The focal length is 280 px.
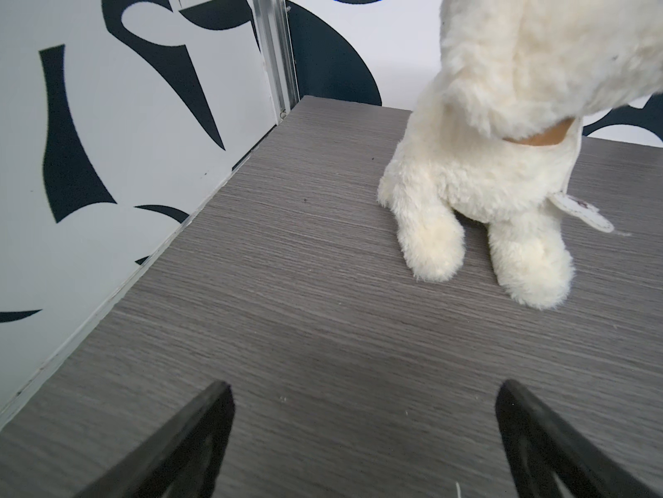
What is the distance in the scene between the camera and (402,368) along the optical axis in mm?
172

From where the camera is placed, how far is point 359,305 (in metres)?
0.202

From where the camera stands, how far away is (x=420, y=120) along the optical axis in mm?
175

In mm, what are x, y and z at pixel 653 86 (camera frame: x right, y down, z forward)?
(125, -59, 93)

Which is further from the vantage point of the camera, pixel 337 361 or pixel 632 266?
pixel 632 266

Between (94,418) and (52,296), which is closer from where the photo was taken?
(94,418)

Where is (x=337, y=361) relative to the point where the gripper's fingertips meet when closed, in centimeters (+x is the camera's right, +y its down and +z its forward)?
(-0.5, 1.9, 8.2)

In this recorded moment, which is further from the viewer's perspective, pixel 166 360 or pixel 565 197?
pixel 166 360

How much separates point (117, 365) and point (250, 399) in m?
0.091

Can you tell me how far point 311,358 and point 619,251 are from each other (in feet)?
0.876

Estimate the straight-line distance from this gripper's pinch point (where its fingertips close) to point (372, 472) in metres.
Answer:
0.075

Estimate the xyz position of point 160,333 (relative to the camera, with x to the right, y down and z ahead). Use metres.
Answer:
(-0.115, 0.053, 0.204)

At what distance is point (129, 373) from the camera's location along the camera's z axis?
0.618 ft

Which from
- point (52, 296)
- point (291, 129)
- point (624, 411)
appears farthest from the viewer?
point (291, 129)

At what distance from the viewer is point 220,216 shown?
10.88 inches

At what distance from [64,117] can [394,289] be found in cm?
27.4

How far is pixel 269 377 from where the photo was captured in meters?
0.177

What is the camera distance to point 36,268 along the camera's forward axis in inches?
9.15

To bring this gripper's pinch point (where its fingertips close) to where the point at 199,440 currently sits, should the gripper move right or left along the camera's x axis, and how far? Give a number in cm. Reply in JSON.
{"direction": "left", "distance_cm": 4.7}

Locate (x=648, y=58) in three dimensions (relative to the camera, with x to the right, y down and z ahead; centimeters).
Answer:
(10.9, -6.1, 8.2)

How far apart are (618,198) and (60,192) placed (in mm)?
502

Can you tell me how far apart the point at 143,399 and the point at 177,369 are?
0.80 inches

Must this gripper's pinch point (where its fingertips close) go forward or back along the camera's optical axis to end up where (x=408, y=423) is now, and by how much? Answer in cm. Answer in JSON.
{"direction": "forward", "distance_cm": 5.7}

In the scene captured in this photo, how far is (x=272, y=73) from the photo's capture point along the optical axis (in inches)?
16.70

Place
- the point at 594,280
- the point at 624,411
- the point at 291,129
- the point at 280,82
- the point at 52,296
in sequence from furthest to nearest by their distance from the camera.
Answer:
the point at 280,82 > the point at 291,129 > the point at 52,296 > the point at 594,280 > the point at 624,411

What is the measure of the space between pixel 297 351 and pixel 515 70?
0.176 metres

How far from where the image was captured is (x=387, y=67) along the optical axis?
0.391 meters
